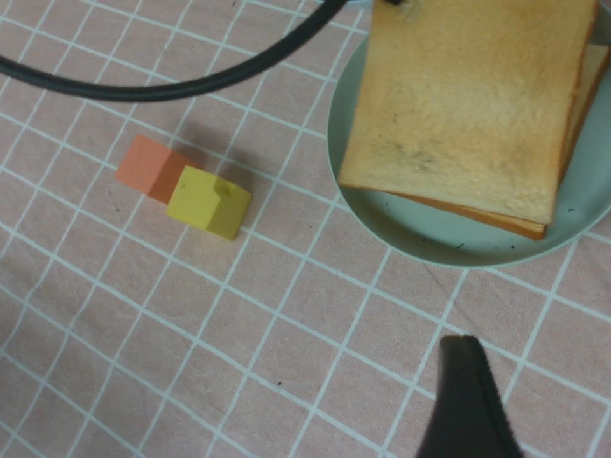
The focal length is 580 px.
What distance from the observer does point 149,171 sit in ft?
1.306

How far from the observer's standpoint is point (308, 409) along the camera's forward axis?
0.346m

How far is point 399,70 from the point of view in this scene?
1.091 feet

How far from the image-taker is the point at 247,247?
15.54 inches

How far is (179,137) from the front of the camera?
1.455ft

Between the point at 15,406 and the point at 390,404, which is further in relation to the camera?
the point at 15,406

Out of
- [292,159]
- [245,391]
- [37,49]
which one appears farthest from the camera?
[37,49]

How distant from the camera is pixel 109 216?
0.449m

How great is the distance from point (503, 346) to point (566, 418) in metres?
0.047

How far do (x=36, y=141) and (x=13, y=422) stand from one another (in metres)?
0.224

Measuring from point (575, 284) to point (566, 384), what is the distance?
0.175 ft

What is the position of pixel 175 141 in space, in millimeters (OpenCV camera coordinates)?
(-96, -65, 444)

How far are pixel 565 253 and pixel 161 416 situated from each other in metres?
0.272

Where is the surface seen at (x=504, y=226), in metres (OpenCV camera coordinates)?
(0.112, -0.001, 0.318)

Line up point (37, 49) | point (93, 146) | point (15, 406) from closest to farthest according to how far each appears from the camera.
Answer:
point (15, 406), point (93, 146), point (37, 49)

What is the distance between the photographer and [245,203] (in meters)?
0.399

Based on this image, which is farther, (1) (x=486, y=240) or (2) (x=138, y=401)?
(2) (x=138, y=401)

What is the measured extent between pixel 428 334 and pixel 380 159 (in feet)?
0.343

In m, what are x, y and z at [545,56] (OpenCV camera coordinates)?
(0.125, -0.090, 0.295)

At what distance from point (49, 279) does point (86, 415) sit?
110mm

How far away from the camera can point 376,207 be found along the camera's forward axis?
35.8 cm

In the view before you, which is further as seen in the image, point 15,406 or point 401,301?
point 15,406

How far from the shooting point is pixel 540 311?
0.307 metres
